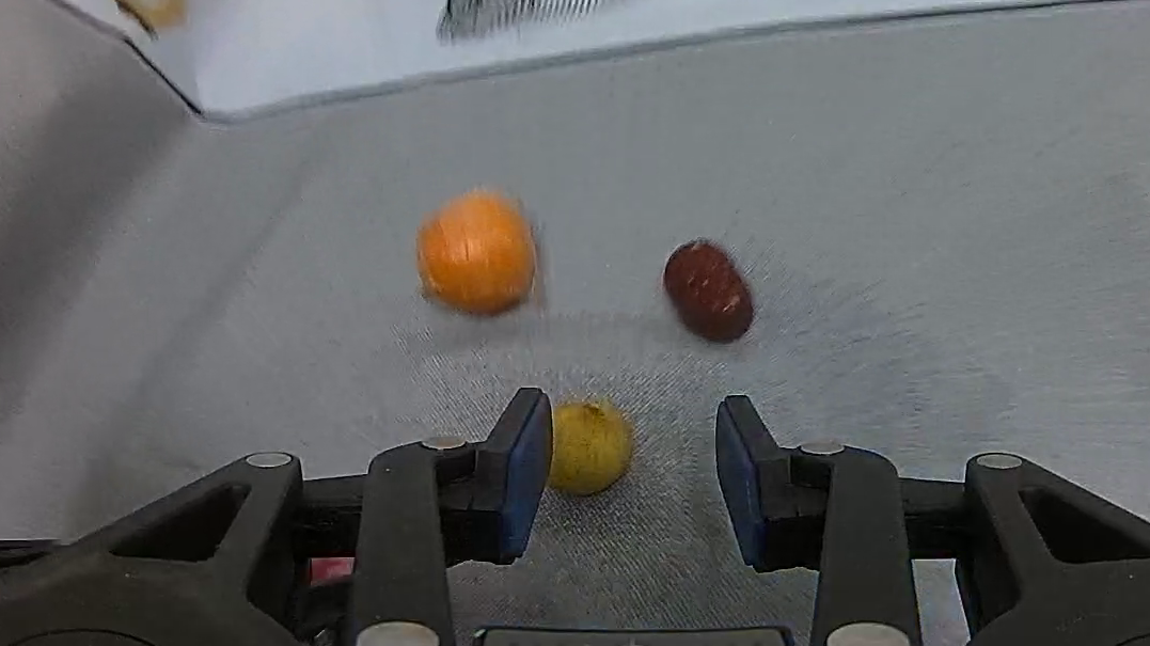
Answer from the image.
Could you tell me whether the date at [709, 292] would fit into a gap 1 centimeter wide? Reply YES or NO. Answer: NO
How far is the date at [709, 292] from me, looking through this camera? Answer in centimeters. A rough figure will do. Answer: 23 centimeters
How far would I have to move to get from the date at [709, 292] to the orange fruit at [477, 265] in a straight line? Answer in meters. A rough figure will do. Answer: 0.07 meters
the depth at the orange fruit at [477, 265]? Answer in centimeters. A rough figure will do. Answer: 25 centimeters
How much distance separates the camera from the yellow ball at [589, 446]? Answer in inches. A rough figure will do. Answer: 8 inches
